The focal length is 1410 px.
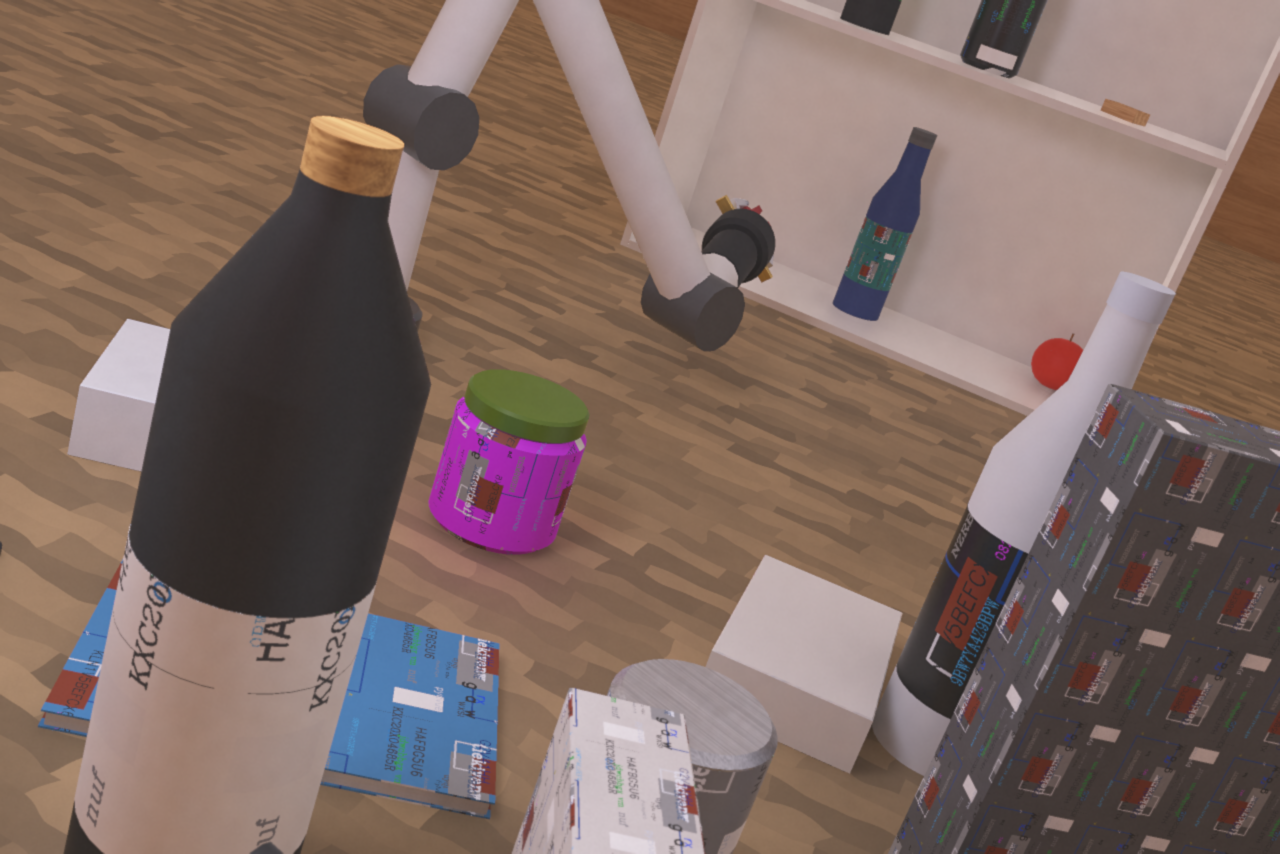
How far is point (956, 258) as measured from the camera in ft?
5.758

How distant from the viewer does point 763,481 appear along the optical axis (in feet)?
3.766

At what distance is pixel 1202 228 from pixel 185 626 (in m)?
1.271

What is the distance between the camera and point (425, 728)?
27.01 inches

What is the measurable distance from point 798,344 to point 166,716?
3.740 feet

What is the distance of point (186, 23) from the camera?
6.922ft

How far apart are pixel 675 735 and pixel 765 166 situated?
1.431m

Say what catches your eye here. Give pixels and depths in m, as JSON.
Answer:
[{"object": "box", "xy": [809, 658], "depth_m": 0.814}, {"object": "jar", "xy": [509, 462], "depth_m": 0.863}]

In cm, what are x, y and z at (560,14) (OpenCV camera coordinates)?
(-6.2, -32.1, 109.4)

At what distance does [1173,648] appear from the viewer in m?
0.600

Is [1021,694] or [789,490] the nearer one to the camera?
[1021,694]

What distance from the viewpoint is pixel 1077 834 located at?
25.04 inches

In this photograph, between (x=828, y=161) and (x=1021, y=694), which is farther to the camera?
(x=828, y=161)

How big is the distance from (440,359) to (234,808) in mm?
701

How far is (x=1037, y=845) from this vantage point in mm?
636

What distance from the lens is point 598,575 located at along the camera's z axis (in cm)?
90.9

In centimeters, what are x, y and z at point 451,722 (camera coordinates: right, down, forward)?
(-9.3, 14.7, 69.7)

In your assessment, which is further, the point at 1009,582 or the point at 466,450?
the point at 466,450
